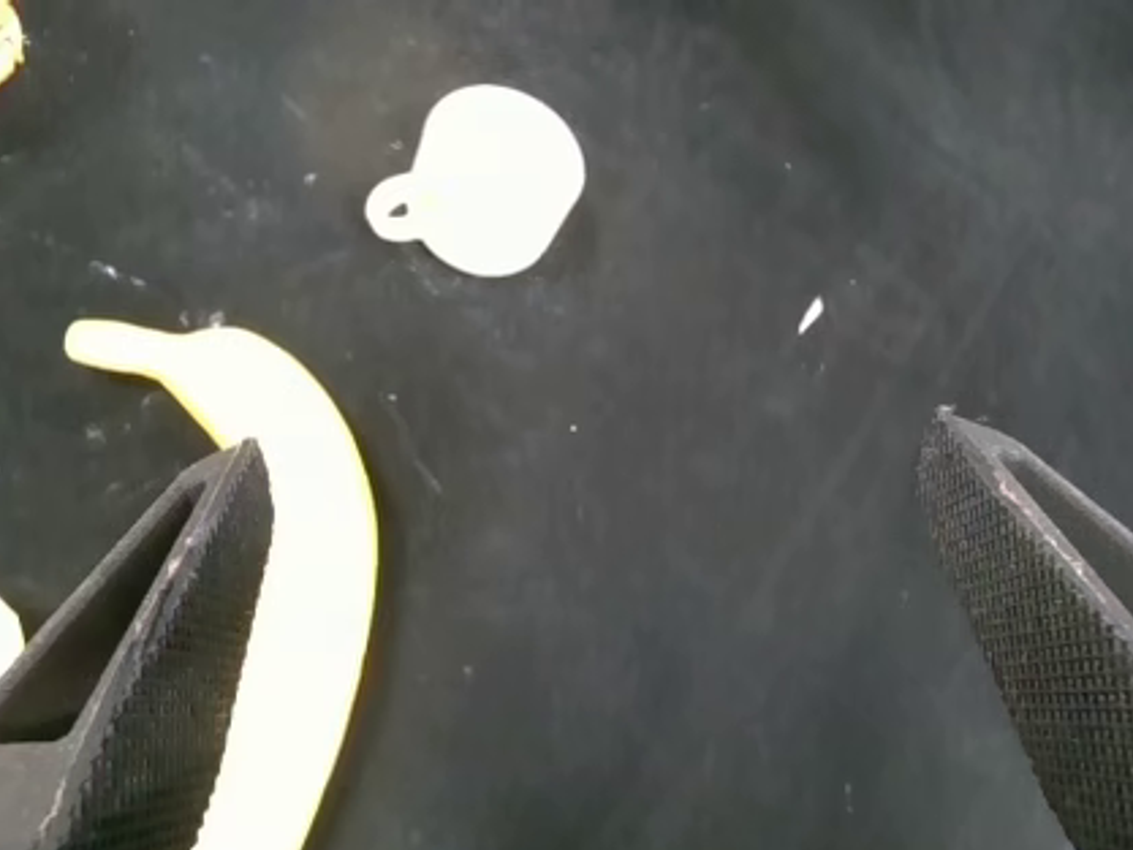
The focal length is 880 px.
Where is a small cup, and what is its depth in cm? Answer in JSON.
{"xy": [482, 199], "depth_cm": 28.5}
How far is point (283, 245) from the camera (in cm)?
29.7
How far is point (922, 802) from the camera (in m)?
0.301
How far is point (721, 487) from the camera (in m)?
0.319
